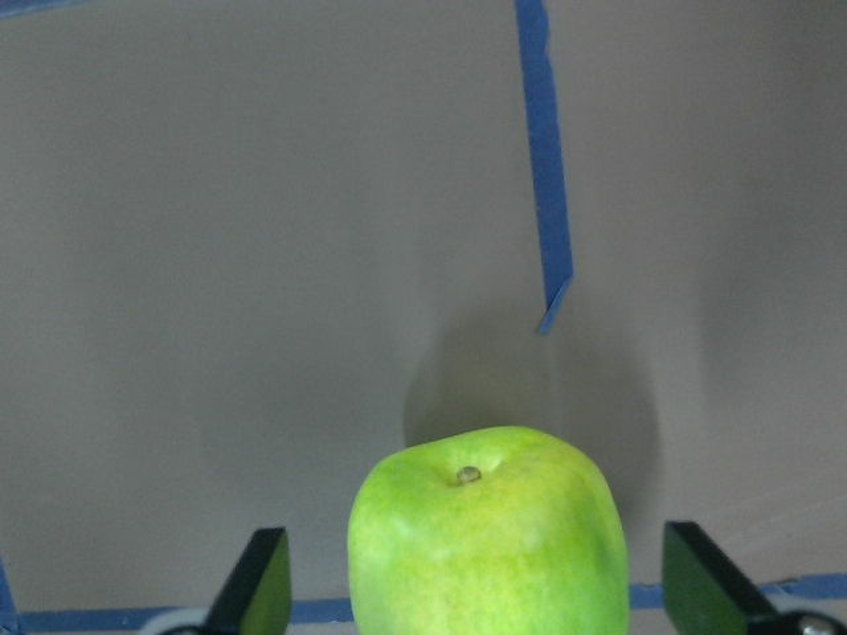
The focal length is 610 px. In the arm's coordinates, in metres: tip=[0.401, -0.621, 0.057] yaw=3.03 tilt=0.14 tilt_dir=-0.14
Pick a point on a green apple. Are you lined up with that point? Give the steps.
Green apple: pixel (483, 532)
Spot straight below the gripper: (472, 539)
Gap right in the picture ≈ 0.003 m
Gap up in the picture ≈ 0.001 m
Picture right, in the arm's axes = (cos(yaw), sin(yaw)) = (cos(3.03), sin(3.03)) = (-0.994, 0.111)
Picture up, in the arm's axes = (-sin(yaw), cos(yaw)) = (-0.111, -0.994)
Move = gap right × picture right + gap up × picture up = 0.003 × (-0.994, 0.111) + 0.001 × (-0.111, -0.994) = (-0.003, -0.001) m
Target = tip + move = (0.401, -0.621) + (-0.003, -0.001) = (0.398, -0.622) m
Length of the move = √((-0.003)² + (-0.001)²) = 0.003 m
Lined up (within 0.02 m)? 0.003 < 0.02, so yes
